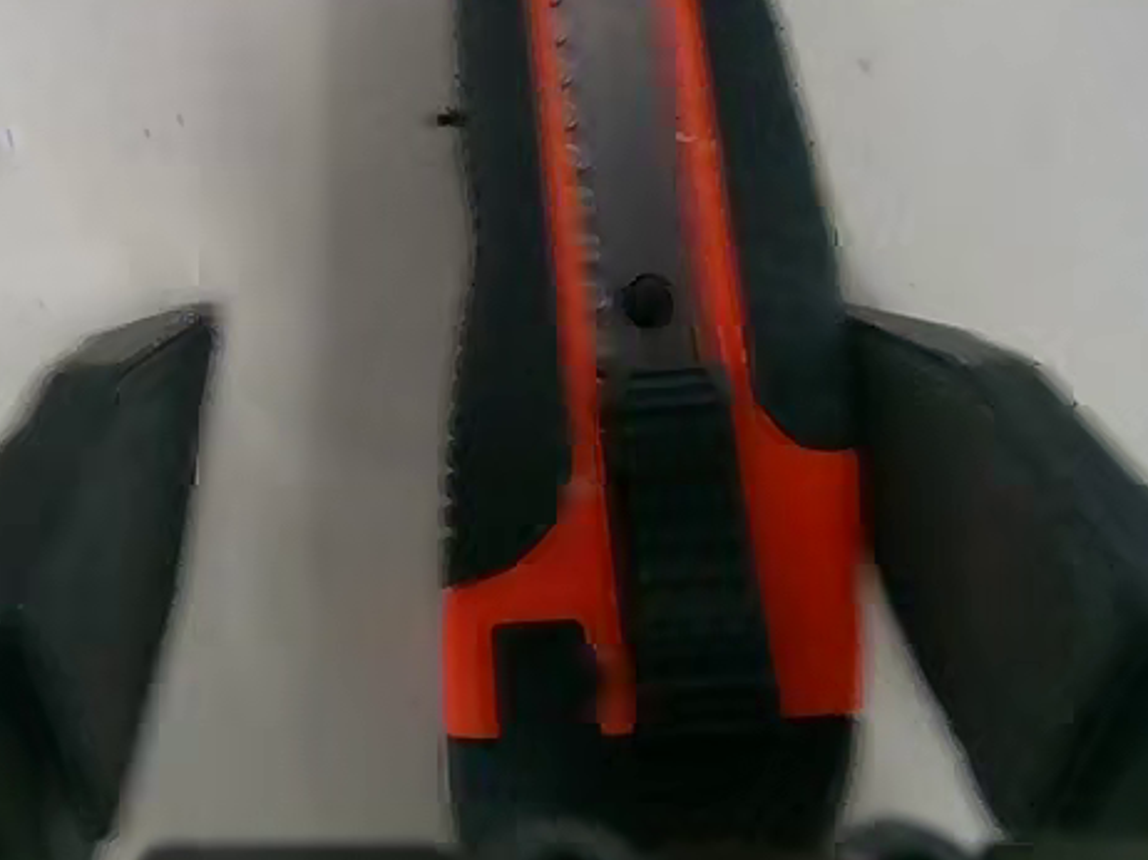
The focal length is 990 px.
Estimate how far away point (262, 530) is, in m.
0.10
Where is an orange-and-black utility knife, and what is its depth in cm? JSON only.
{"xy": [649, 602], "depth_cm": 7.9}
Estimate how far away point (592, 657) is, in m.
0.08
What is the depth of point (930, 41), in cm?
11.0
